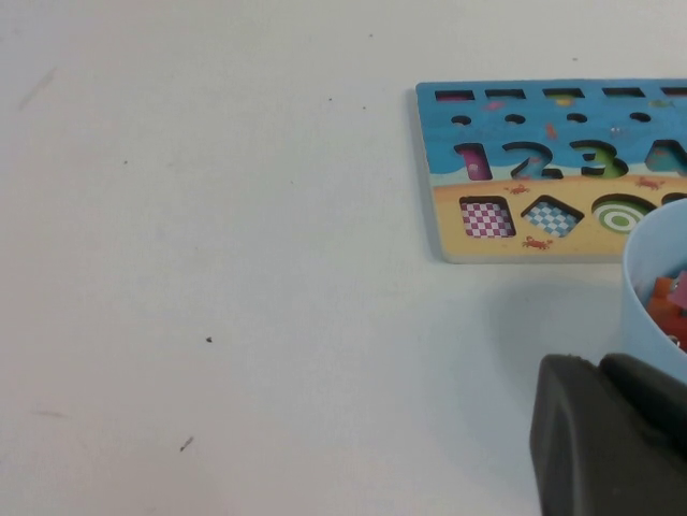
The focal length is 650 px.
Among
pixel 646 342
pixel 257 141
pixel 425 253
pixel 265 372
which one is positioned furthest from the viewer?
pixel 257 141

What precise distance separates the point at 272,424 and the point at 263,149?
20.4cm

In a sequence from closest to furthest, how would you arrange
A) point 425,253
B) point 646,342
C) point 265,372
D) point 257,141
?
point 646,342, point 265,372, point 425,253, point 257,141

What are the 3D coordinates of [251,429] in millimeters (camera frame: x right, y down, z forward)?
(-37, 64, 255)

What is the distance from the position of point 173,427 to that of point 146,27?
42.3 centimetres

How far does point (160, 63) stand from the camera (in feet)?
1.671

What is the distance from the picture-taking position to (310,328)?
0.294m

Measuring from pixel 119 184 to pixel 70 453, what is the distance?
0.183 m

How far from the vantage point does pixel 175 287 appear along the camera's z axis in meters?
0.318

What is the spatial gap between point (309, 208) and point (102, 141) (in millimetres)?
159

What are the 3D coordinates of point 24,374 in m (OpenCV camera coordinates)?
(-0.137, 0.047, 0.281)

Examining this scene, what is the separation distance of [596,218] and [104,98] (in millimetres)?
342

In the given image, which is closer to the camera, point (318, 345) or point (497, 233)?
point (318, 345)

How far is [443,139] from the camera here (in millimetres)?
401

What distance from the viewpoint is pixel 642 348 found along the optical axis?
23.4 cm

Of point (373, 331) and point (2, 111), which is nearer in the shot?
point (373, 331)

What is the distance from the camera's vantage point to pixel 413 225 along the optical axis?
0.347 m

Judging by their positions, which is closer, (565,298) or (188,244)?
(565,298)

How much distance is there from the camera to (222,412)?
0.859 ft

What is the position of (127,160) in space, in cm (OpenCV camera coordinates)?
(-13.5, -6.4, 40.6)

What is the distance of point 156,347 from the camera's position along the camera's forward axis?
0.289m

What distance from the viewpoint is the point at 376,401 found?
26.3cm

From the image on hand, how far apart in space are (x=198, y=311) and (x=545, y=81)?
29.2 cm
